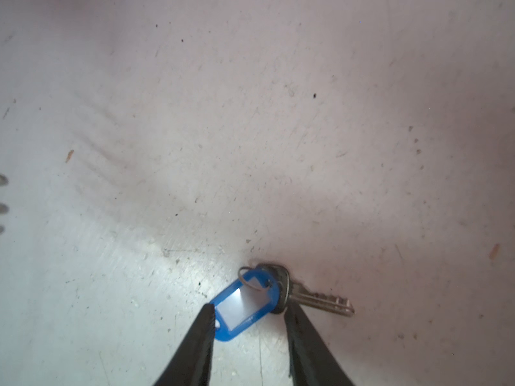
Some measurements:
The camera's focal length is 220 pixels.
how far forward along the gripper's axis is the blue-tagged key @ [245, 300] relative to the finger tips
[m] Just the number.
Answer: 0.020
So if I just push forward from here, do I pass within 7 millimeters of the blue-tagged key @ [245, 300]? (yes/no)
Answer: No.
